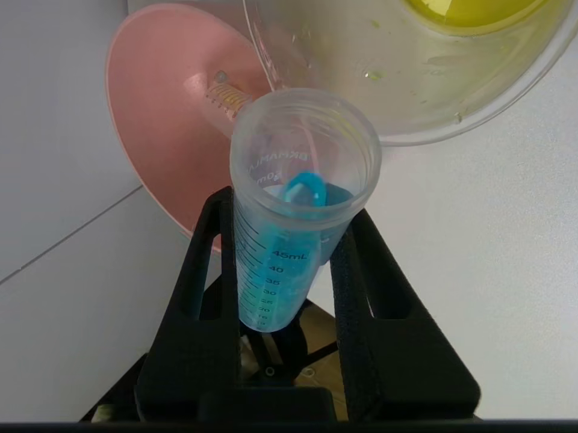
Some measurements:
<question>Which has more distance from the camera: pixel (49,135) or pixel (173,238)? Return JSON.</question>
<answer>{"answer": "pixel (173,238)"}</answer>
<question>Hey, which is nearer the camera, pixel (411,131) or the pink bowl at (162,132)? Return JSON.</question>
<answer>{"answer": "pixel (411,131)"}</answer>
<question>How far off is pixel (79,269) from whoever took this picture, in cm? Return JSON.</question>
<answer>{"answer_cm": 39.7}</answer>
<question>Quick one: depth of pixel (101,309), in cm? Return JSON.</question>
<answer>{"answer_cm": 46.8}</answer>
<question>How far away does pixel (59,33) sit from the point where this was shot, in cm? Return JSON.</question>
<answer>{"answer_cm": 24.5}</answer>
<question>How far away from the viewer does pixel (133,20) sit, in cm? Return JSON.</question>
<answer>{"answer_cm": 18.1}</answer>
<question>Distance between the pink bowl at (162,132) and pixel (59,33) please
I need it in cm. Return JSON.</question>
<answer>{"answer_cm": 9.5}</answer>
